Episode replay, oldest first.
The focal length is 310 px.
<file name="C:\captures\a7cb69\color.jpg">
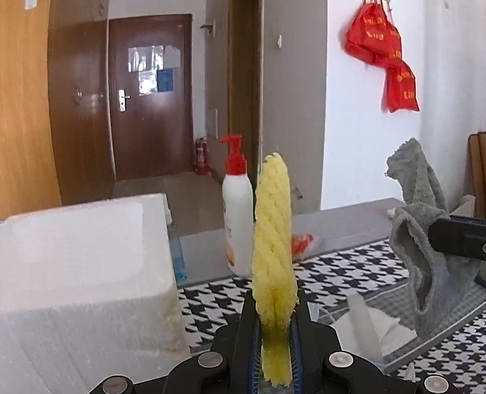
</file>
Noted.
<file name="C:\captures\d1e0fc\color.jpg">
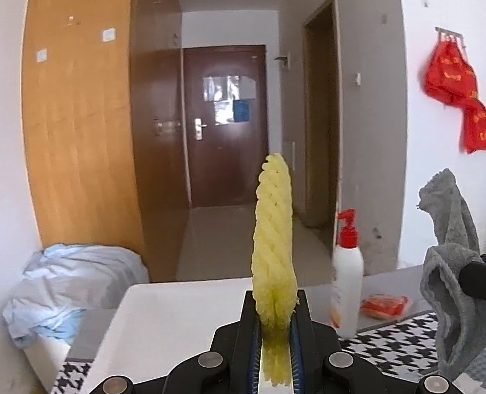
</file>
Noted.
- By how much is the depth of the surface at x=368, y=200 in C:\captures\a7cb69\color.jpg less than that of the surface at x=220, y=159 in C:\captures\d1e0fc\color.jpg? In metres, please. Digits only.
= 2.189
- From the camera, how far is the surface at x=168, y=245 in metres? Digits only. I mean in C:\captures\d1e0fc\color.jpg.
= 2.025
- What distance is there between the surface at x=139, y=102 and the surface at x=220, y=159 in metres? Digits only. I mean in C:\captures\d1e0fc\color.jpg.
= 2.420
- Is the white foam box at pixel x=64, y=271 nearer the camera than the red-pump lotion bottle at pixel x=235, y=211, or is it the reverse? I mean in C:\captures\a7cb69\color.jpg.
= white foam box
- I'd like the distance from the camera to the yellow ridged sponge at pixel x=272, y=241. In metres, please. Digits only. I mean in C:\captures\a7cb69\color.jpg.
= 0.104
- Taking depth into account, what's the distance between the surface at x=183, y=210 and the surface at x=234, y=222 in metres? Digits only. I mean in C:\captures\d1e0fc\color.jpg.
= 0.545
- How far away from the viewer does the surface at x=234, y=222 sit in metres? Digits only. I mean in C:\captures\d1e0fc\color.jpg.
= 3.303
